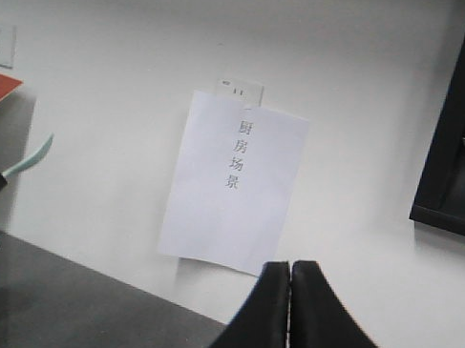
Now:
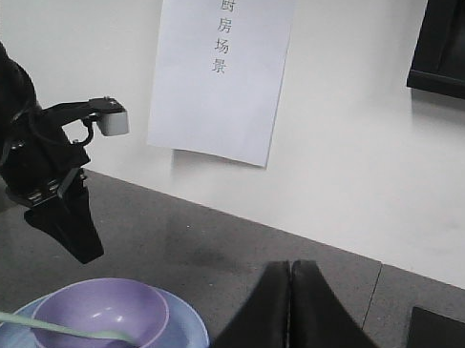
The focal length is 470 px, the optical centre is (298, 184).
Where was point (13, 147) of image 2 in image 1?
moved
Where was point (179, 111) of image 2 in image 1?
[190, 223]
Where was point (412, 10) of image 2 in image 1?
[416, 148]
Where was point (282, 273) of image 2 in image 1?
on the gripper
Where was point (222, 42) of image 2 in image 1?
[237, 161]
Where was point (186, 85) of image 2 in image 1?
[199, 199]
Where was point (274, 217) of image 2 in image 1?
hidden
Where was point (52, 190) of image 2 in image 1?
moved
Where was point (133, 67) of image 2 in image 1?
[150, 176]
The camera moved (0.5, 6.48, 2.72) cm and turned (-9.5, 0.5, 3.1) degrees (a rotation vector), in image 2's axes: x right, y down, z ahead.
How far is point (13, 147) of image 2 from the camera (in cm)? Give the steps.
Same point in image 1: it moved, so can't triangulate
Depth by eye ≈ 36.7 cm
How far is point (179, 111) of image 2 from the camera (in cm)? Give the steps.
Same point in image 1: (190, 223)
Lens distortion: small
With the camera's turn undone = (190, 223) rotated by (9.5, -0.5, -3.1) degrees = (186, 151)
Disparity in y = 151 - 111 = 40 px
Pixels from centre = 151 - 184 = -33 px
Depth = (focal length · move down - pixels from centre · move ahead) / disparity = (470 · 6.48 - (-33) · 2.72) / 40 = (3045.6 - (-89.76)) / 40 = 3135.36 / 40 = 78.4 cm
